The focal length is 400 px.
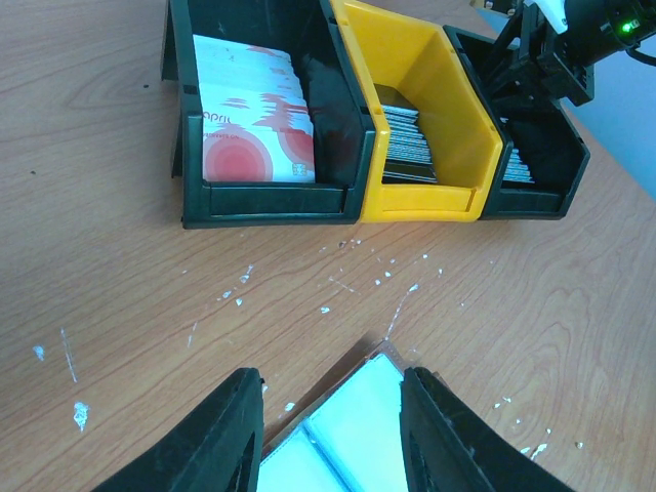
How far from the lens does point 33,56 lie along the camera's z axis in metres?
0.28

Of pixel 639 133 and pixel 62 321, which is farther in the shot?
pixel 639 133

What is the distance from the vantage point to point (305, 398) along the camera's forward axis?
0.804 ft

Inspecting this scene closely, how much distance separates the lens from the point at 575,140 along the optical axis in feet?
1.23

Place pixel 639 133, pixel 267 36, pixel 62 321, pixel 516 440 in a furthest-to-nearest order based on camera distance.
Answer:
pixel 639 133
pixel 267 36
pixel 516 440
pixel 62 321

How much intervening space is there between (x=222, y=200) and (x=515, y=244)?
0.968 feet

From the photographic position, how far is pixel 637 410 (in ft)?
1.17

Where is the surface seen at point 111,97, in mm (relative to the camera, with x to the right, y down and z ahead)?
(-153, -107, 286)

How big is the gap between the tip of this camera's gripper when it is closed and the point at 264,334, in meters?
0.16

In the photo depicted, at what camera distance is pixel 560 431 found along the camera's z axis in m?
0.31

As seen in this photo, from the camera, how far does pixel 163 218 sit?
0.26 m

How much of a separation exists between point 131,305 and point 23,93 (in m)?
0.16

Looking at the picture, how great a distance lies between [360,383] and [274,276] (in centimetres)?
9.0

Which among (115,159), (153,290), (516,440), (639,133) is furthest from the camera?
(639,133)

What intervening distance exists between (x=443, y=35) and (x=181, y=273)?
0.31 metres

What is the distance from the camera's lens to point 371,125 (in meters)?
0.26

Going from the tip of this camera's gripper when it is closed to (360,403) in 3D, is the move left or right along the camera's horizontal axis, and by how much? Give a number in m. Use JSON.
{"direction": "right", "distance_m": 0.020}

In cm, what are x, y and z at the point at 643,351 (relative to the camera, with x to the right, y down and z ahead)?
(32.2, 10.5, 40.0)

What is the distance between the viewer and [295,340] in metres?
0.26

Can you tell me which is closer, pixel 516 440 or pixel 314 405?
pixel 314 405

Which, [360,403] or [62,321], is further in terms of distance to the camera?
[360,403]

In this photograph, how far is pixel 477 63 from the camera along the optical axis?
0.39 m

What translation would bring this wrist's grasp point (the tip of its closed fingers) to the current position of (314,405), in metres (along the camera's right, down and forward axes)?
(-0.008, 0.059, 0.143)

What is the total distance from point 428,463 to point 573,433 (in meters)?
0.32

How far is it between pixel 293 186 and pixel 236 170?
43 mm

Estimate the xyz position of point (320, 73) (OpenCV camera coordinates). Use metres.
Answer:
(-0.003, -0.133, 0.307)

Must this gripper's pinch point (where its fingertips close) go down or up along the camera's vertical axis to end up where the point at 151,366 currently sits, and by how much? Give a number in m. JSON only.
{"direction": "down", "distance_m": 0.031}
